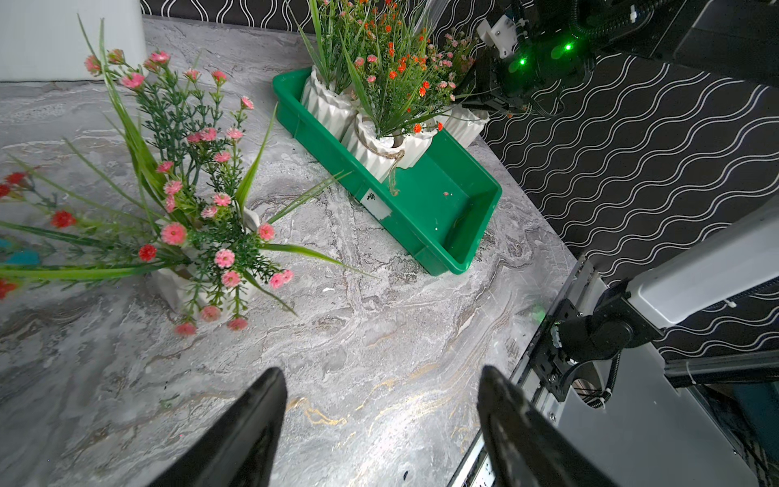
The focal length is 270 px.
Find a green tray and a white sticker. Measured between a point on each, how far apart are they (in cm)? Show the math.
Green tray: pixel (436, 224), depth ~ 49.1 cm
White sticker: pixel (371, 201), depth ~ 40.6 cm
Offset in the image plane ~ 11.7 cm
Depth offset = 49.1 - 40.6 = 8.5 cm
Total distance = sqrt(offset in the image plane**2 + depth offset**2) = sqrt(11.7**2 + 8.5**2) = 14.5 cm
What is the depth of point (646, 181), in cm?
57.3
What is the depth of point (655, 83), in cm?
52.2
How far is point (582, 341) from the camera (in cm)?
43.7
